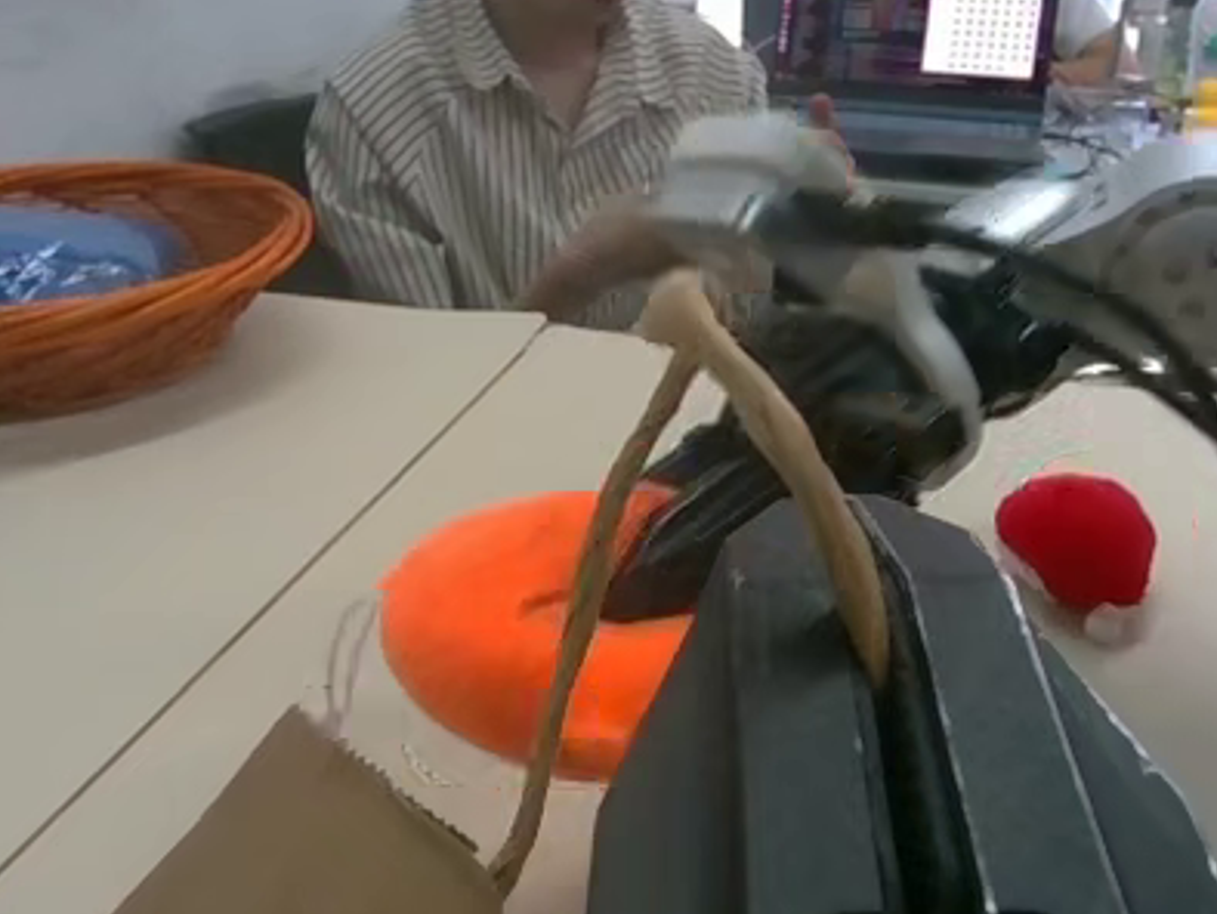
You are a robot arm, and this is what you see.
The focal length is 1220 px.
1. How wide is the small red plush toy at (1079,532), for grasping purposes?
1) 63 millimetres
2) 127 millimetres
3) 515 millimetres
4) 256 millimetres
1
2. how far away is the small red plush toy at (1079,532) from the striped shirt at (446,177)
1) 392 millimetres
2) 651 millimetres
2
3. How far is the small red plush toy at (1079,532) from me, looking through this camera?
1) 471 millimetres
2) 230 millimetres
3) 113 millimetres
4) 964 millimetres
1
